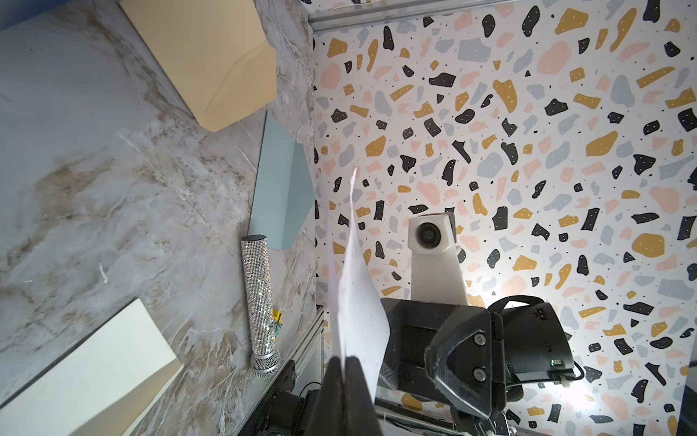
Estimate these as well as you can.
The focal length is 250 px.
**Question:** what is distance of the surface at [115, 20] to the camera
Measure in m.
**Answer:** Somewhere near 0.219 m.

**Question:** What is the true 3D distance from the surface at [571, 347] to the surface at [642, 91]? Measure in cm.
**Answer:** 57.4 cm or so.

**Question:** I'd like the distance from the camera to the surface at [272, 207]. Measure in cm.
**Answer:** The depth is 46.4 cm.

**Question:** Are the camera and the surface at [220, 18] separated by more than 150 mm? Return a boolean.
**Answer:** true

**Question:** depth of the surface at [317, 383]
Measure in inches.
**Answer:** The camera is 28.9 in from the surface at [317, 383].

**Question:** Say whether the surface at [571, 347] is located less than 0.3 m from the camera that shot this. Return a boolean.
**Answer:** false

